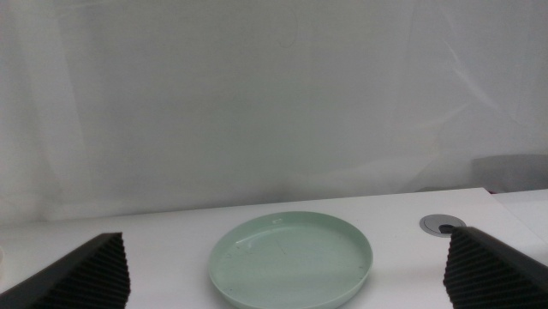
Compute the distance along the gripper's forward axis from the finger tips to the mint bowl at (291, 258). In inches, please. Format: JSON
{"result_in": 11.3}

